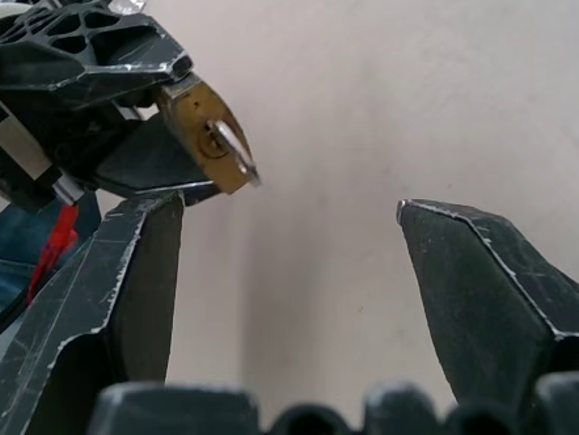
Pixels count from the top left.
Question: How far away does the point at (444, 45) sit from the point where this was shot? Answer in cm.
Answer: 22.3 cm

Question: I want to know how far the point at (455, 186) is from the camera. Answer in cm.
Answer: 19.5 cm

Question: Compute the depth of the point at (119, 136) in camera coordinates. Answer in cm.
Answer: 15.1 cm

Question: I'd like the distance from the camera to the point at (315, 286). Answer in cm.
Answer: 22.5 cm

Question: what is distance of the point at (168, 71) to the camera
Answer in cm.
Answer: 8.9 cm

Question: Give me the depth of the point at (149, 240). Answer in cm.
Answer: 8.1 cm

